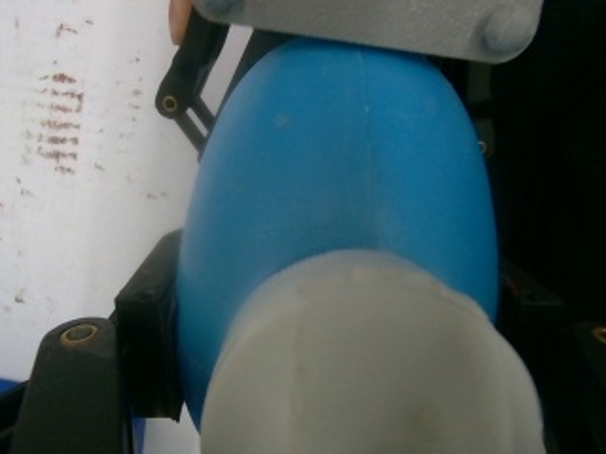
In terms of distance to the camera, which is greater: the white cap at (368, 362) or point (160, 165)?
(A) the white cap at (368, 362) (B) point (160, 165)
B
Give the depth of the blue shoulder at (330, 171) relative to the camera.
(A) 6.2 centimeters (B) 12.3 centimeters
A
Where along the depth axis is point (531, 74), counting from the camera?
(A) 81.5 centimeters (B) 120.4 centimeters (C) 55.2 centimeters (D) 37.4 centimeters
D
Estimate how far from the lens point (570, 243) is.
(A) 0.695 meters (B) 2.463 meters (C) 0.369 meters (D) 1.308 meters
C
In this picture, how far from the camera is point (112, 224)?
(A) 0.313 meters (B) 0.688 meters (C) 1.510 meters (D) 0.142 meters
A
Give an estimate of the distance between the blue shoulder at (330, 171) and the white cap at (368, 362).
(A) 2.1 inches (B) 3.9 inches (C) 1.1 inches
C
